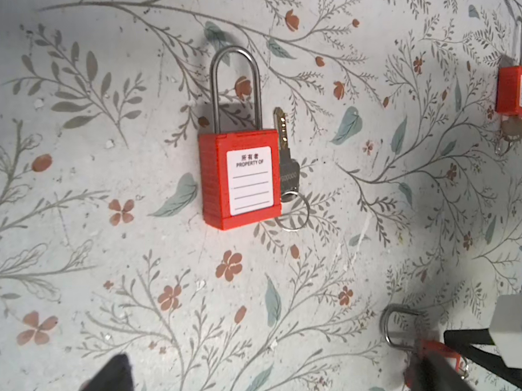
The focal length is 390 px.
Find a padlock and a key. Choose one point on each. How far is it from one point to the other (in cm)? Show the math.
Padlock: pixel (240, 158), depth ~ 19.3 cm
Key: pixel (290, 167), depth ~ 23.6 cm
Gap in the image plane ~ 2.7 cm
Depth gap = 23.6 - 19.3 = 4.3 cm
Distance = sqrt(gap in the image plane**2 + depth gap**2) = sqrt(2.7**2 + 4.3**2) = 5.1 cm
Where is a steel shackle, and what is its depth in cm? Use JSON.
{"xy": [233, 48], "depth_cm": 19.7}
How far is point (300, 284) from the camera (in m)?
0.250
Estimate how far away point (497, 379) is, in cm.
44.8
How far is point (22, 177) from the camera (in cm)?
15.4
